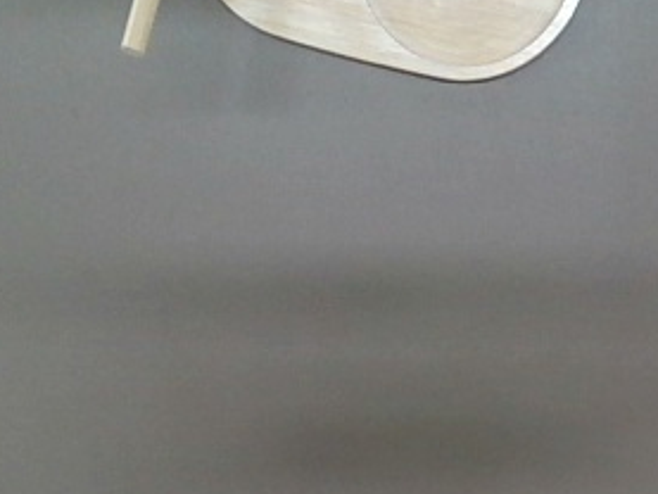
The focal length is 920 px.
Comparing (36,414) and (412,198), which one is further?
(36,414)

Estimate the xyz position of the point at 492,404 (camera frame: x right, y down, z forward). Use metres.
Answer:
(0.102, 0.098, 0.559)

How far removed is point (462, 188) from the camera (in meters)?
0.538

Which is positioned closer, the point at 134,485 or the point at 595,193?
the point at 595,193

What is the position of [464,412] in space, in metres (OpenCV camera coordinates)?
(0.084, 0.103, 0.562)

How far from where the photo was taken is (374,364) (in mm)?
562

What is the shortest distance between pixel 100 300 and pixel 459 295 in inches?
8.48

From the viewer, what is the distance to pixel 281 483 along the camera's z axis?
0.583 m

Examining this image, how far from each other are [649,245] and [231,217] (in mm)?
247

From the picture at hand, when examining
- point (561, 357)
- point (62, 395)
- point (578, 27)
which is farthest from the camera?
point (62, 395)

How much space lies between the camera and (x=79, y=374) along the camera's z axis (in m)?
0.584

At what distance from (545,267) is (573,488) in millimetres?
146

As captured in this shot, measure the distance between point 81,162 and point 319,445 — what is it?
0.717ft

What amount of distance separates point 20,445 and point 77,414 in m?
0.044

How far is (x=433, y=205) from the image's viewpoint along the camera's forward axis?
54.2cm

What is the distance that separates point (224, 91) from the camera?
0.544 m

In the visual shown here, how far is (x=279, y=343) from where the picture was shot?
1.859 ft

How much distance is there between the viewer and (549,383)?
55.2cm

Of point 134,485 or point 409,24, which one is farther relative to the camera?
point 134,485

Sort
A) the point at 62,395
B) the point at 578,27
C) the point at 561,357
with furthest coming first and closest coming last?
the point at 62,395 > the point at 561,357 > the point at 578,27

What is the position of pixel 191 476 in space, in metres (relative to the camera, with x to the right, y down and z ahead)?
(-0.087, 0.147, 0.589)

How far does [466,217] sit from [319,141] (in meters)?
0.095

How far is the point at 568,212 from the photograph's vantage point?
53.3 centimetres
